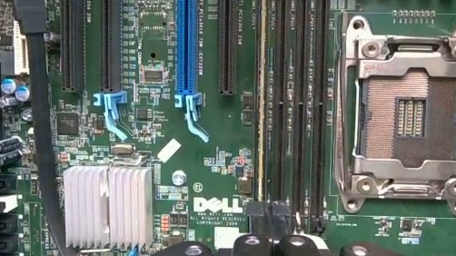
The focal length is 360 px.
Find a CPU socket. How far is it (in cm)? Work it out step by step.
Pixel: (410, 93)
Endpoints: (409, 198), (412, 37)
Span in the image = √((412 − 409)² + (198 − 37)²) = 161 px
Actual span ≈ 8.3 cm
Depth = focal length × actual span / span in the image = 360 × 8.3 / 161 = 18.6 cm
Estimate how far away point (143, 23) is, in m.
0.190
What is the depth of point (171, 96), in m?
0.191
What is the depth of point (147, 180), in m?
0.188
